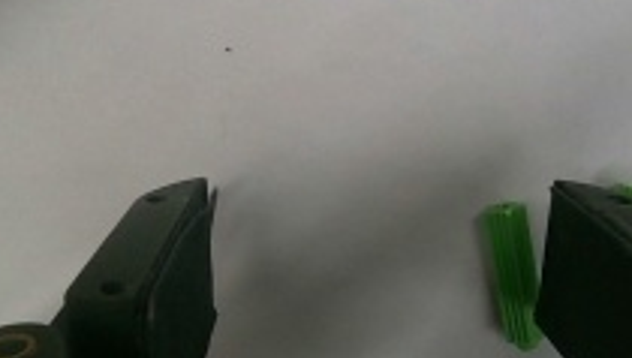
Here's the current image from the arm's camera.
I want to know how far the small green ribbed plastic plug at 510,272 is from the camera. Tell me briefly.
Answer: The small green ribbed plastic plug at 510,272 sits about 11.4 cm away.
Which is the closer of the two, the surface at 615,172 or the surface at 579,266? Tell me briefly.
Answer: Looks like the surface at 579,266.
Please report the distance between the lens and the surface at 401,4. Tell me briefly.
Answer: About 11.1 cm.
